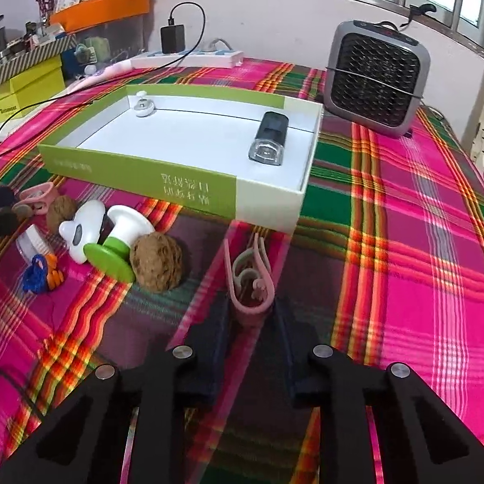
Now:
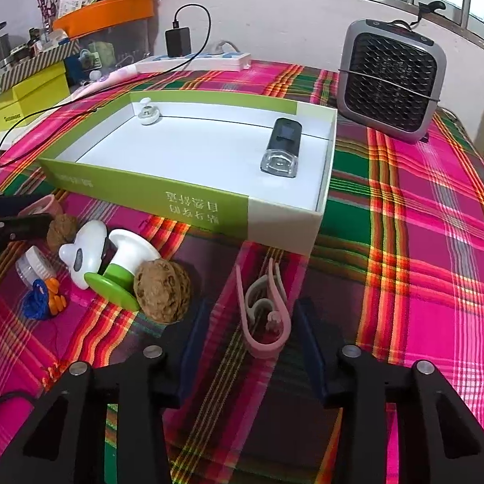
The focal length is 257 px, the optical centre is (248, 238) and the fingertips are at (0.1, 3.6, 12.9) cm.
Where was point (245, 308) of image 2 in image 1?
[232, 276]
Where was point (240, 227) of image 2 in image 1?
[228, 206]
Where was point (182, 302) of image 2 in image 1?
[174, 271]
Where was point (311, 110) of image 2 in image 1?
[297, 104]
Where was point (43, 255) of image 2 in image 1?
[42, 234]
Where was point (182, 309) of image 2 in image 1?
[173, 277]
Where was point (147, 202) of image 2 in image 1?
[143, 185]
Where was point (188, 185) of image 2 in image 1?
[182, 167]
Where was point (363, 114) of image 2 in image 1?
[348, 110]
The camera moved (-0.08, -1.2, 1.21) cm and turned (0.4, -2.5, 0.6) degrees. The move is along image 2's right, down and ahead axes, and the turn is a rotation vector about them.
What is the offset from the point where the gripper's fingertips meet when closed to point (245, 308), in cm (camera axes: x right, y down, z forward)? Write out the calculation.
In image 1: (232, 276)
Lens distortion: small
Without the rotation = (232, 276) rotated by (-0.4, 2.5, -0.6) degrees = (244, 278)
Parallax in y = 278 - 308 = -30 px
Pixels from centre = 278 - 238 = 40 px
Depth = (focal length × move down - pixels from centre × move ahead) / parallax = (257 × (-1.2) - 40 × 1.21) / (-30) = (-308.4 - 48.4) / (-30) = -356.8 / (-30) = 11.9 cm
Right of the camera = (x - centre x) × depth / focal length = (245 - 248) × 11.9 / 257 = -0.1 cm
Down from the camera = (y - centre y) × depth / focal length = (308 - 238) × 11.9 / 257 = 3.2 cm
Offset = (right, down, depth) - fingertips = (-0.1, 3.2, 11.9) - (0.1, 3.6, 12.9) = (-0.2, -0.4, -1.0) cm
Between the fingers? yes
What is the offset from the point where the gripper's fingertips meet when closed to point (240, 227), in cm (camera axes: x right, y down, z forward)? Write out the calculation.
In image 1: (228, 206)
Lens distortion: small
Without the rotation = (228, 206) rotated by (-0.4, 2.5, -0.6) degrees = (239, 208)
Parallax in y = 208 - 227 = -19 px
Pixels from centre = 208 - 238 = -30 px
Depth = (focal length × move down - pixels from centre × move ahead) / parallax = (257 × (-1.2) - (-30) × 1.21) / (-19) = (-308.4 - (-36.3)) / (-19) = -272.1 / (-19) = 14.3 cm
Right of the camera = (x - centre x) × depth / focal length = (240 - 248) × 14.3 / 257 = -0.4 cm
Down from the camera = (y - centre y) × depth / focal length = (227 - 238) × 14.3 / 257 = -0.6 cm
Offset = (right, down, depth) - fingertips = (-0.4, -0.6, 14.3) - (0.1, 3.6, 12.9) = (-0.5, -4.2, 1.4) cm
Between the fingers? no
